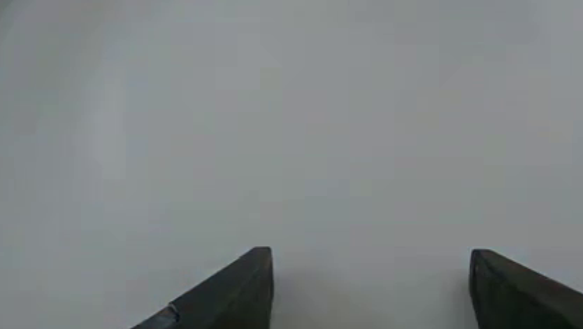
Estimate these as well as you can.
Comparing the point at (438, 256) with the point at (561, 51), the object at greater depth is the point at (561, 51).
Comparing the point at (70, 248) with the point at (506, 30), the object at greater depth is the point at (506, 30).
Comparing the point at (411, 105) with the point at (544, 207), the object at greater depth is the point at (411, 105).
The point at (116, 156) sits 13.8 cm from the camera.
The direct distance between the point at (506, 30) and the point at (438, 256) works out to 9.0 cm.
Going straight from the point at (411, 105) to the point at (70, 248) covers 10.7 cm.
